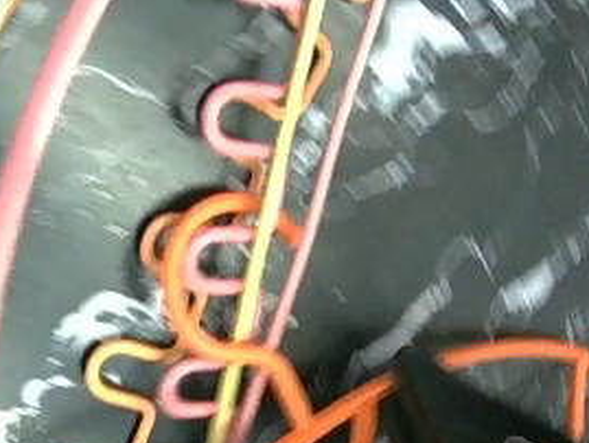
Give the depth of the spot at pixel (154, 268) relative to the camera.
around 29.6 cm
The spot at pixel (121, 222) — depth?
around 29.0 cm
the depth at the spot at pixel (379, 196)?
around 33.6 cm
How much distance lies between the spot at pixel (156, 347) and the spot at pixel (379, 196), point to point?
around 10.3 cm
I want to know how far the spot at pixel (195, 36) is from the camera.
around 28.8 cm
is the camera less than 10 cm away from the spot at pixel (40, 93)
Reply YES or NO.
NO
